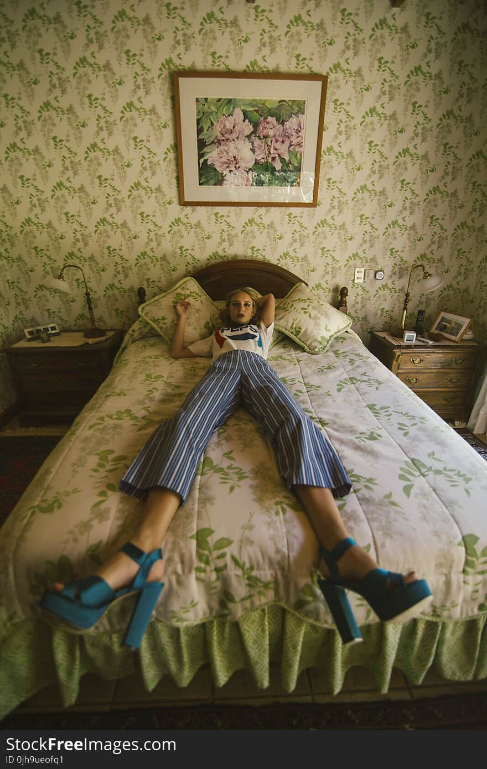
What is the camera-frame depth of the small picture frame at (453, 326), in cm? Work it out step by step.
Opposite edges: (433, 322), (466, 332)
Real size across the view ≈ 25.0 cm
Size in the image = √((466 - 433)² + (332 - 322)²) = 34 px
Focal length ≈ 370 px
Depth = focal length · real size / size in the image = 370 · 25.0 / 34 = 272.1 cm
